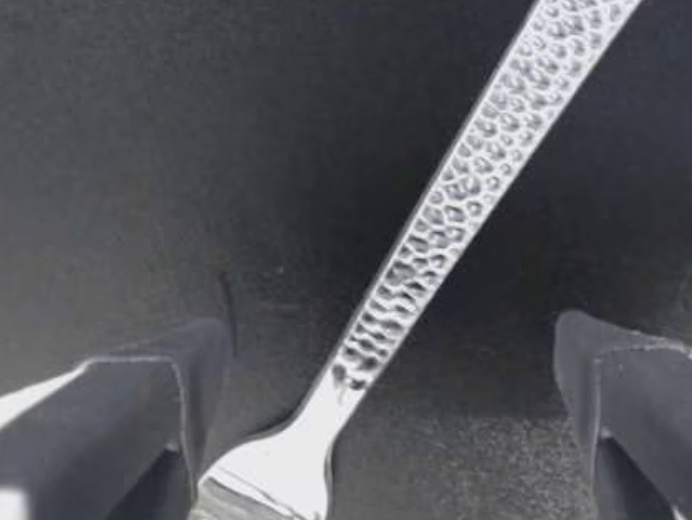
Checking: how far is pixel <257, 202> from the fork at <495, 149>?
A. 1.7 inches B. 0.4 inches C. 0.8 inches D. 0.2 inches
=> A. 1.7 inches
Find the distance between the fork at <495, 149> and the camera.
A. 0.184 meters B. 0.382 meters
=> A. 0.184 meters
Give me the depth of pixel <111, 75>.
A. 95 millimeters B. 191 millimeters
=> B. 191 millimeters
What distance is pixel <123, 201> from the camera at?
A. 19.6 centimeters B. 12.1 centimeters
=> A. 19.6 centimeters
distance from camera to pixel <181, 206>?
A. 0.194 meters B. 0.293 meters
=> A. 0.194 meters
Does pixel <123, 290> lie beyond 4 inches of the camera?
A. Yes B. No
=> A. Yes
